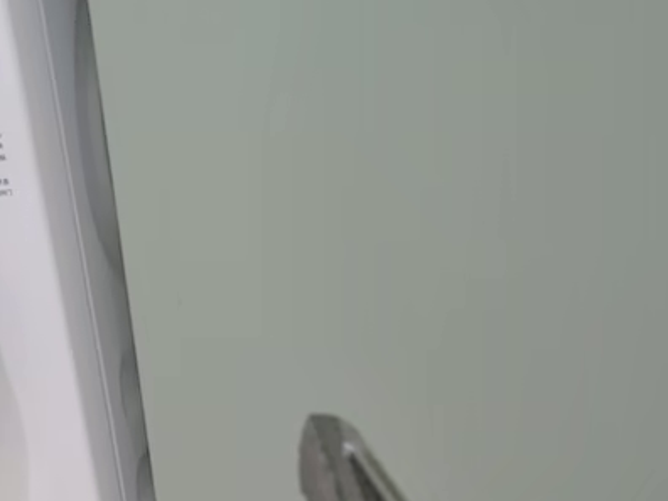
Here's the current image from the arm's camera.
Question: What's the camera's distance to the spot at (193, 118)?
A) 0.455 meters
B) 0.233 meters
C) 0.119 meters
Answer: A

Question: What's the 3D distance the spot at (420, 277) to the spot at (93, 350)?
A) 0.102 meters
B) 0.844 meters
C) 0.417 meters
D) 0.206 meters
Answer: D

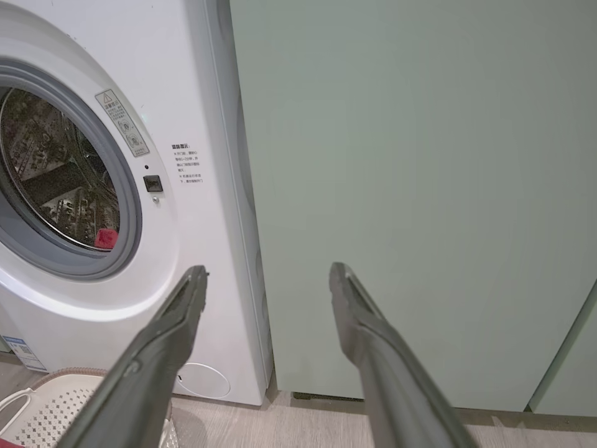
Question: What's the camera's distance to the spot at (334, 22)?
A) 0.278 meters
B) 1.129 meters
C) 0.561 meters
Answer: A

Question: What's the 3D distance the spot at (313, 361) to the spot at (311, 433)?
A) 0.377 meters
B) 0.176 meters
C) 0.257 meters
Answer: B

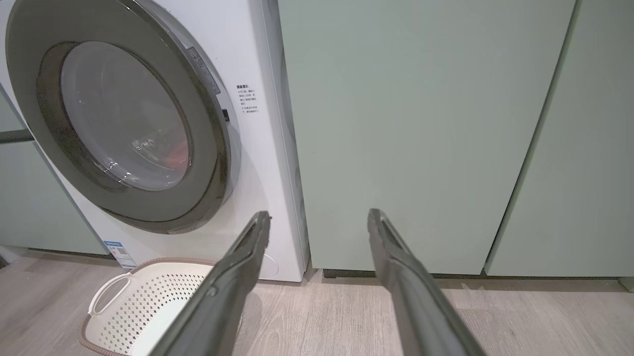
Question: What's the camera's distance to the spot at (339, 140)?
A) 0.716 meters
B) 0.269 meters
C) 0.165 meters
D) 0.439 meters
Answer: D

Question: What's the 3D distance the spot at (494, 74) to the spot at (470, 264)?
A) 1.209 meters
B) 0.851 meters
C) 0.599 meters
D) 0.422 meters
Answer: D

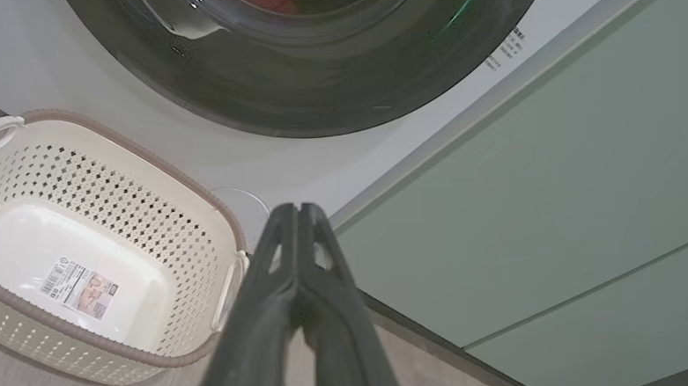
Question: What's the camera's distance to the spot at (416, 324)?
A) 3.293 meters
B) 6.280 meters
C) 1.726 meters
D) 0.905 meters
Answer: D

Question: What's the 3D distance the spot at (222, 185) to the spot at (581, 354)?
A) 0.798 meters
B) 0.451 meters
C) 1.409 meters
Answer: A

